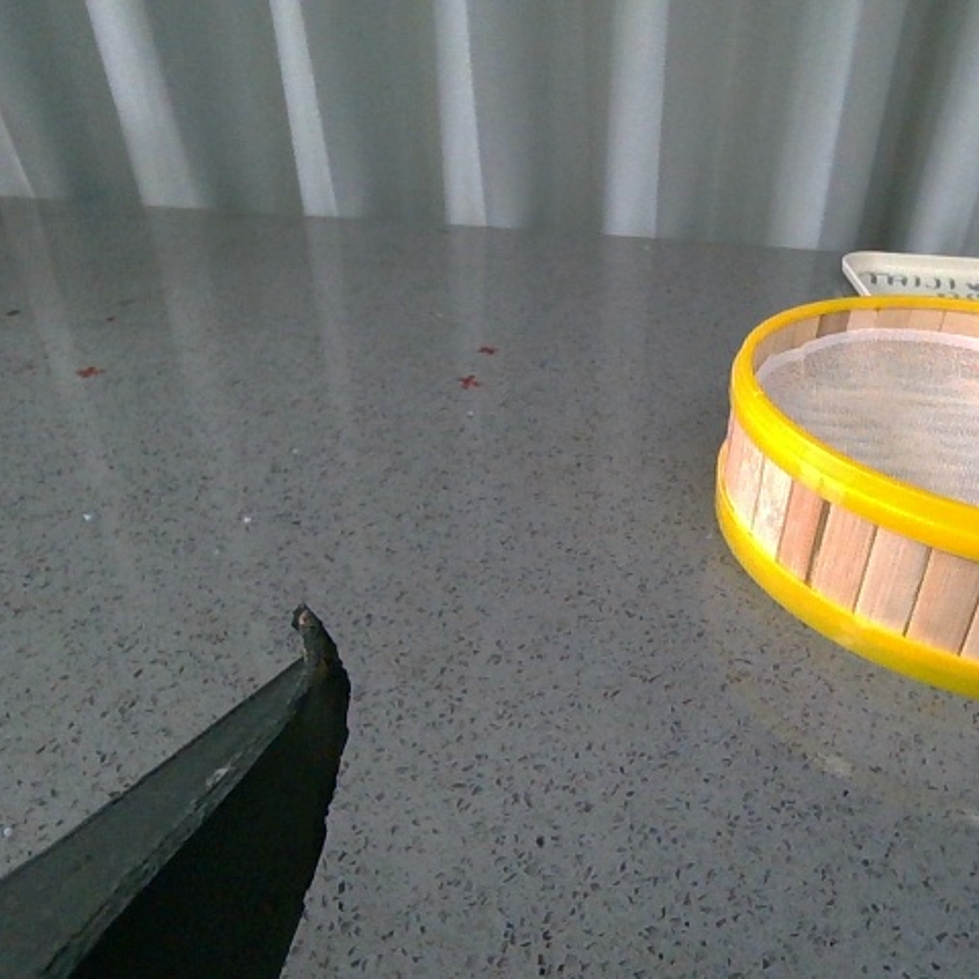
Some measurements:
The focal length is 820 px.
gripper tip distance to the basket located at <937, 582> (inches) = 7
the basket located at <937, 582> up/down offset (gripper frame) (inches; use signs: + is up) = -3
